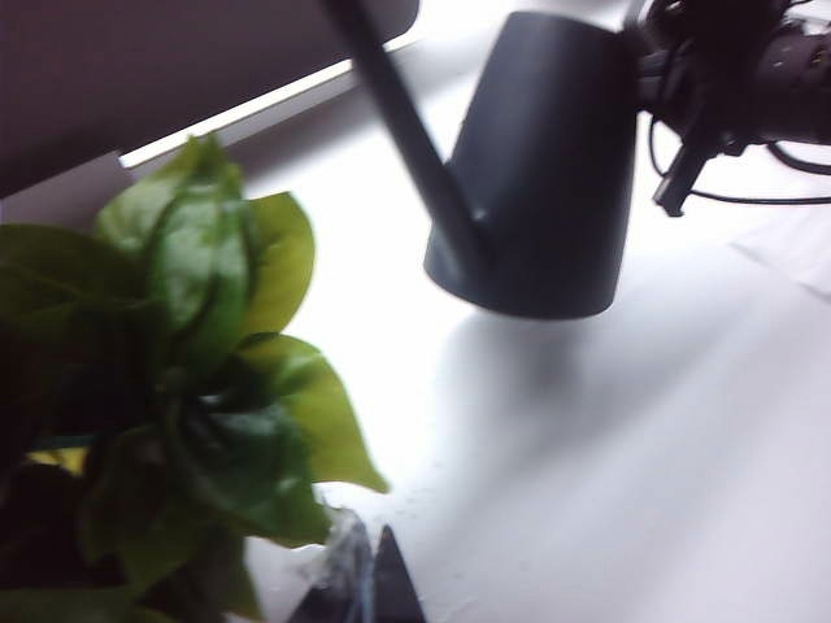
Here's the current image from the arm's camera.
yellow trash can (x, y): Not in frame.
